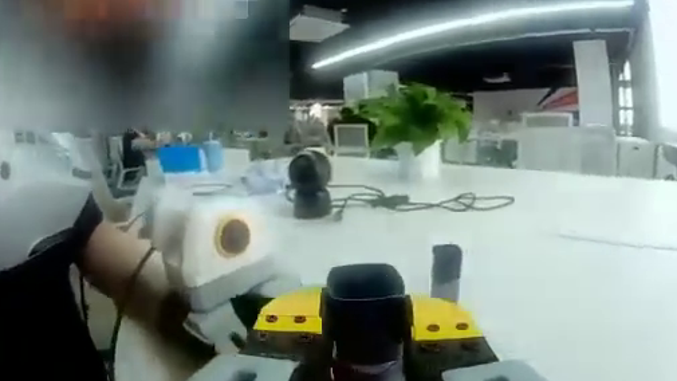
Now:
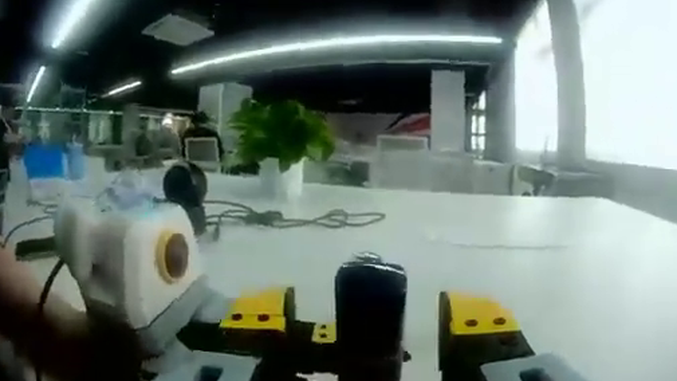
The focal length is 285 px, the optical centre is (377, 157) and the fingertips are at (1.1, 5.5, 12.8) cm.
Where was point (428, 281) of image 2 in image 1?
[530, 277]
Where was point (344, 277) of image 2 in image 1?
[337, 280]
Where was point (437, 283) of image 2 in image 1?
[538, 281]
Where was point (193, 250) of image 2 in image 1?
[261, 232]
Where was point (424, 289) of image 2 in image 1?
[522, 286]
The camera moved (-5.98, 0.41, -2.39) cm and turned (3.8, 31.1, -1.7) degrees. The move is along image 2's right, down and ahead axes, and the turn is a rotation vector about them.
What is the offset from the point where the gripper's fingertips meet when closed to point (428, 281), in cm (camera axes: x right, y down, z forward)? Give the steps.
Same point in image 1: (530, 277)
Lens distortion: too large to triangulate
Depth by eye ~ 35.8 cm
Right of the camera ~ 6.8 cm
Down from the camera ~ 16.8 cm
Offset = (right, down, depth) - fingertips = (6.8, 16.8, 35.8) - (1.1, 5.5, 12.8) = (5.7, 11.3, 23.0) cm
Is that point where the fingertips would close? no
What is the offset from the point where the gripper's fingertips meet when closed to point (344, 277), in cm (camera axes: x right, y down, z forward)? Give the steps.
Same point in image 1: (337, 280)
Lens distortion: small
With the camera's turn undone = (337, 280) rotated by (-3.8, -31.1, 1.7) degrees = (134, 339)
Disparity in x = 134 - 344 = -210 px
Pixels from centre = 134 - 377 = -243 px
Depth = (focal length * move right - pixels from centre * move ahead) / disparity = (285 * (-5.98) - (-243) * (-2.39)) / (-210) = (-1704.3 - 580.77) / (-210) = -2285.07 / (-210) = 10.9 cm
Right of the camera ~ -1.4 cm
Down from the camera ~ 4.9 cm
Offset = (right, down, depth) - fingertips = (-1.4, 4.9, 10.9) - (1.1, 5.5, 12.8) = (-2.5, -0.6, -1.9) cm
Is that point where the fingertips would close? maybe
